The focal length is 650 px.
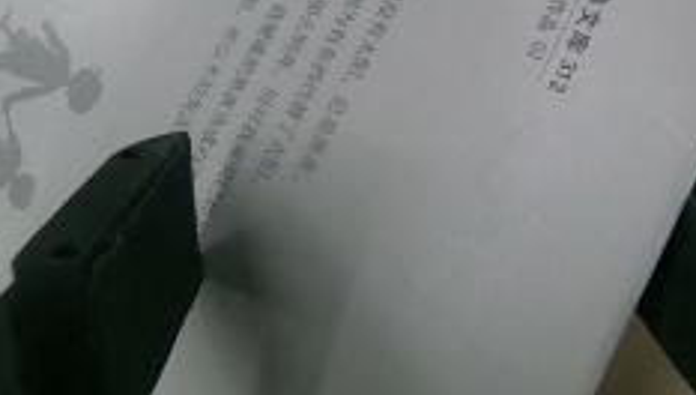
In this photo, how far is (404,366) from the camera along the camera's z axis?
8.6 centimetres

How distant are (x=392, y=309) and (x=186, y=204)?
32 millimetres

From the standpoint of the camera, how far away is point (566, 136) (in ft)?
0.275

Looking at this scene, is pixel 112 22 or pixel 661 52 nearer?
pixel 661 52

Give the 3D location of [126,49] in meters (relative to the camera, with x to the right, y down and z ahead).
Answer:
(-0.042, -0.028, 0.122)

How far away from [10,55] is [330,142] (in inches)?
3.11

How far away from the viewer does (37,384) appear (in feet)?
0.222

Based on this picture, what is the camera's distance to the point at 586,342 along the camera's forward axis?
0.079 m

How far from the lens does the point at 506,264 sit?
83mm

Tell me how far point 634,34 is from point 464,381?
5.2cm

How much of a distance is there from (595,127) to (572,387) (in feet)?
0.106

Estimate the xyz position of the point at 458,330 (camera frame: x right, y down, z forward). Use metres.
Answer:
(0.014, 0.017, 0.084)

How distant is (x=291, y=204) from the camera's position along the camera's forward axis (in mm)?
109

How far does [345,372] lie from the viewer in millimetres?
89

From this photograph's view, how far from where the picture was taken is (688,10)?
0.087 metres

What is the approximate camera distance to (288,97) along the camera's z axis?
0.114 m

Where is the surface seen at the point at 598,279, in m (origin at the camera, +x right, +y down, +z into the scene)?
(0.030, 0.010, 0.079)

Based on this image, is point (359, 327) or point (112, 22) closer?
point (359, 327)

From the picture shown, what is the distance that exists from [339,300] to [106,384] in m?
0.042

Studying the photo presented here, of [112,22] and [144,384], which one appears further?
[112,22]

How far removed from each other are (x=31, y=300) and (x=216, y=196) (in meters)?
0.040
